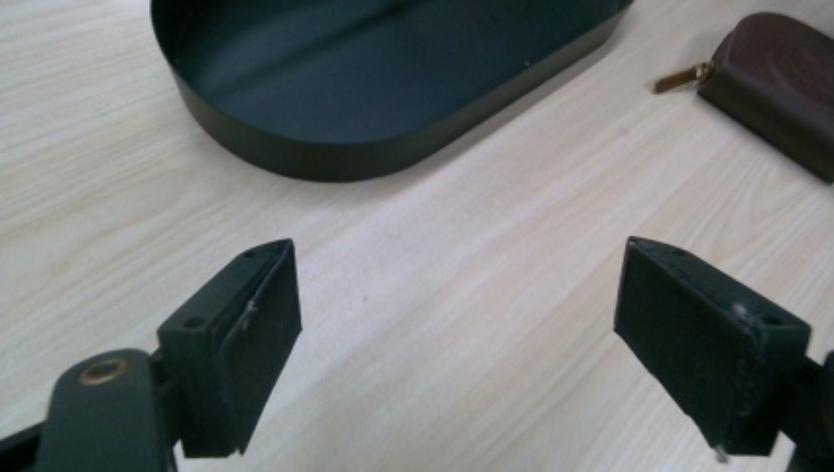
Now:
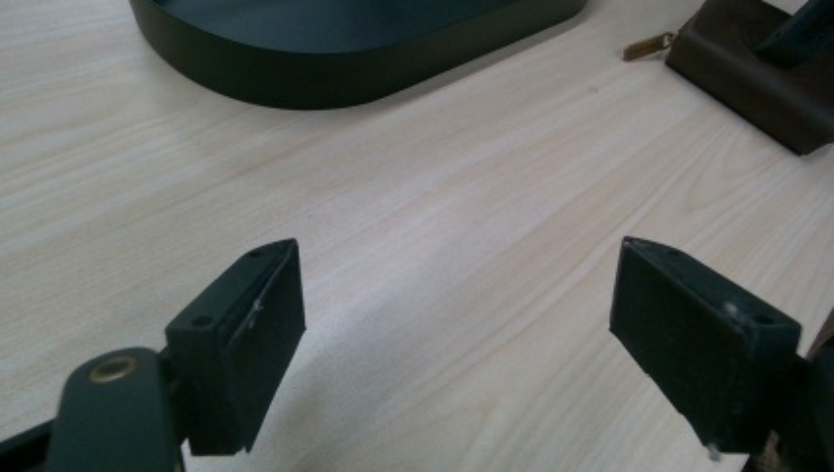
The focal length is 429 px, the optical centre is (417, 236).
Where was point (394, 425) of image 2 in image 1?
out of view
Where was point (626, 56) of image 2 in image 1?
[657, 88]
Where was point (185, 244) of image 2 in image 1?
hidden
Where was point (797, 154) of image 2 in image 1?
[827, 183]
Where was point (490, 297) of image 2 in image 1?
[532, 368]
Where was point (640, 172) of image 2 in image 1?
[670, 221]
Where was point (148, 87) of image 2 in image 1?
[201, 170]
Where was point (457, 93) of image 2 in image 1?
[492, 148]
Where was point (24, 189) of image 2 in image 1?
[109, 290]
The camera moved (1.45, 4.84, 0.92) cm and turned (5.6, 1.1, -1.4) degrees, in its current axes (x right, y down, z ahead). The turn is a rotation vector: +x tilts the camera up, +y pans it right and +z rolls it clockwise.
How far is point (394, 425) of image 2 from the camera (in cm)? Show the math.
In image 1: out of view, so can't triangulate
Depth ≈ 13.0 cm
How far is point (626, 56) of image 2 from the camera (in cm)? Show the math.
In image 1: (657, 88)
Lens distortion: small
With the camera's turn undone = (657, 88) rotated by (-5.6, -1.1, 1.4) degrees = (643, 140)
Shift in y = 140 - 56 = 84 px
Pixels from centre = 140 - 236 = -96 px
Depth = (focal length × move down - pixels from centre × move ahead) / shift = (429 × 4.84 - (-96) × 0.92) / 84 = (2076.36 - (-88.32)) / 84 = 2164.68 / 84 = 25.8 cm
